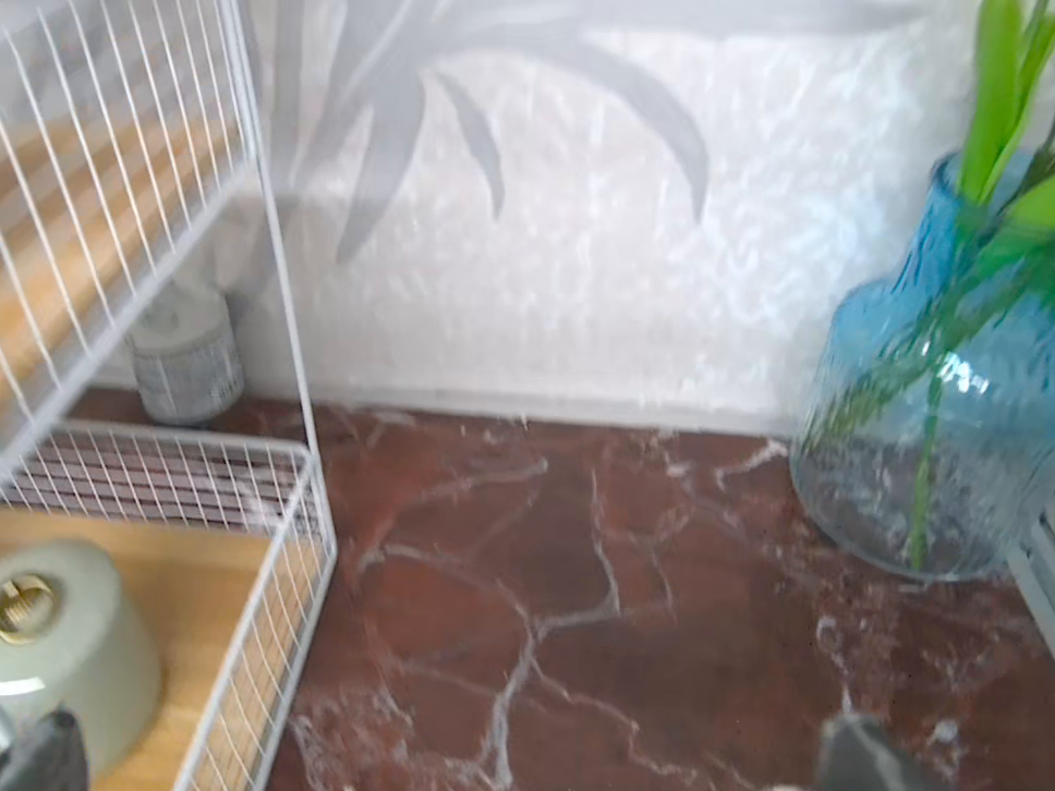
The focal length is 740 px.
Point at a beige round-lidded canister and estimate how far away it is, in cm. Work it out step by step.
Pixel: (46, 622)
Endpoints: (3, 557), (131, 746)
Apparent size = sqrt((131 - 3)**2 + (746 - 557)**2) = 228 px
Actual size ~ 10.0 cm
Distance = focal length * actual size / apparent size = 740 * 10.0 / 228 = 32.5 cm
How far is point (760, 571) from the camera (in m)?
0.418
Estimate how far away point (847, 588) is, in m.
0.406
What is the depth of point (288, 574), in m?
0.415
